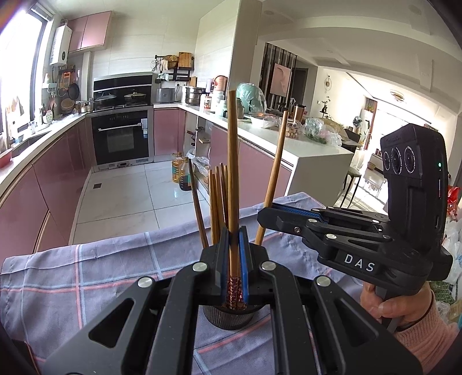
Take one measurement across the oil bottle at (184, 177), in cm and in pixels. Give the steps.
True size: about 34.0 cm
Opposite edges: (184, 157), (185, 190)
Apparent size = sqrt((185 - 184)^2 + (190 - 157)^2) = 33 px
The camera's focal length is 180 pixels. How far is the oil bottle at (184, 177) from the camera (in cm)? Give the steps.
Distance = focal length * true size / apparent size = 180 * 34.0 / 33 = 185.5 cm
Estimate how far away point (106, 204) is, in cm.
139.3
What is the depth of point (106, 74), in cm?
165.8
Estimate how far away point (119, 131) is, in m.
1.791
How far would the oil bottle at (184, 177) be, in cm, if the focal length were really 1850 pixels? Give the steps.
Distance = focal length * true size / apparent size = 1850 * 34.0 / 33 = 1906.1 cm
